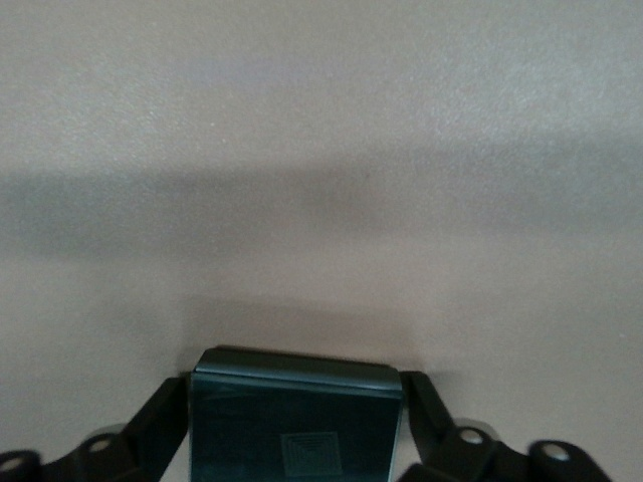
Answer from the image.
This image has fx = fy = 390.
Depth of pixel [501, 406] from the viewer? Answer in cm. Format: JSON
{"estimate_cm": 14.3}
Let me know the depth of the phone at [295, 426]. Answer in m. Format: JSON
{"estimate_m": 0.127}
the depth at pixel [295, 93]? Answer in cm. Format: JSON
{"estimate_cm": 12.2}
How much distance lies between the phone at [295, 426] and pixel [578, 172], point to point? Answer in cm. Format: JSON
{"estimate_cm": 12.4}
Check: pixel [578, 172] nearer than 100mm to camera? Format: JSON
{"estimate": false}
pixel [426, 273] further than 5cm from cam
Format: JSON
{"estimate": true}
